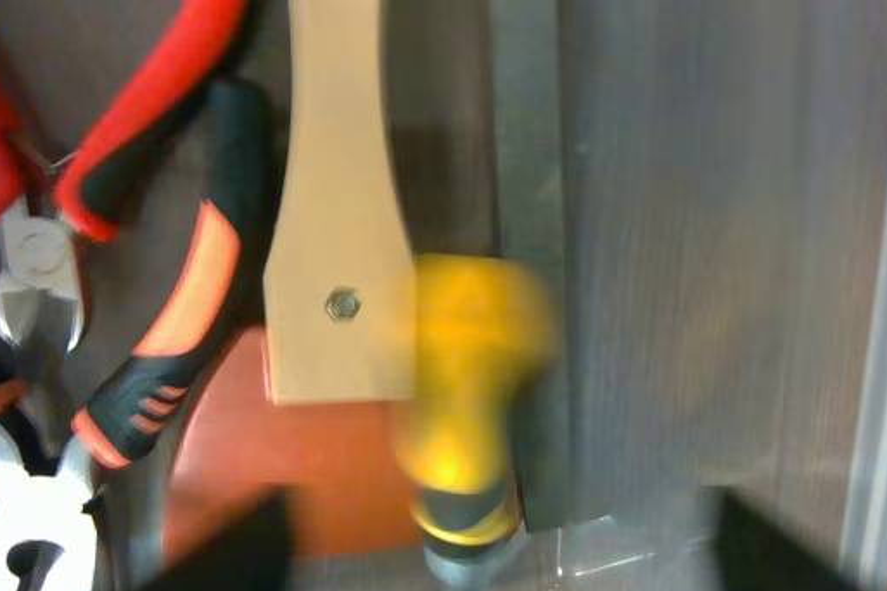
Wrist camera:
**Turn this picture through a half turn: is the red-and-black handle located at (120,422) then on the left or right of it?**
right

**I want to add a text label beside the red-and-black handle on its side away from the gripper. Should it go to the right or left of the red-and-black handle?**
left

